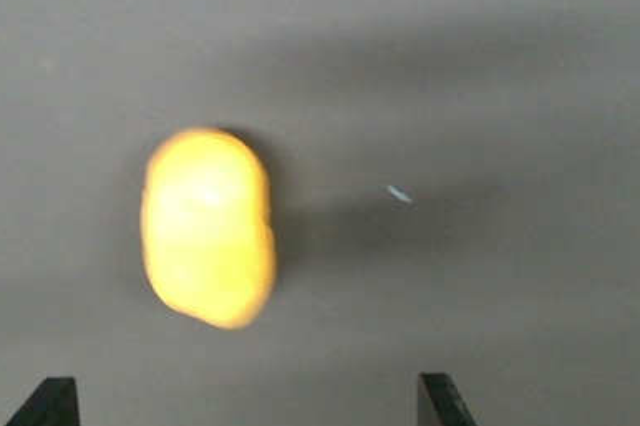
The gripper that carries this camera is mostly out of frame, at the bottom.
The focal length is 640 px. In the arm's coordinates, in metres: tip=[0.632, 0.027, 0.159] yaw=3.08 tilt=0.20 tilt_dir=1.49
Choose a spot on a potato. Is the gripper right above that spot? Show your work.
Potato: at (206, 226)
Where the gripper would land: (267, 238)
Error right in the picture ~ -0.025 m
Error up in the picture ~ 0.010 m
Picture right, in the arm's axes = (cos(yaw), sin(yaw)) = (cos(3.08), sin(3.08)) = (-0.998, 0.062)
Picture up, in the arm's axes = (-sin(yaw), cos(yaw)) = (-0.062, -0.998)
Move = error right * picture right + error up * picture up = -0.025 * (-0.998, 0.062) + 0.010 * (-0.062, -0.998) = (0.024, -0.012) m
Target = tip + move = (0.632, 0.027) + (0.024, -0.012) = (0.656, 0.015) m
Distance to move = sqrt(0.024**2 + (-0.012)**2) = 0.027 m
Lined up (within 0.02 m)? 0.027 >= 0.02, so no
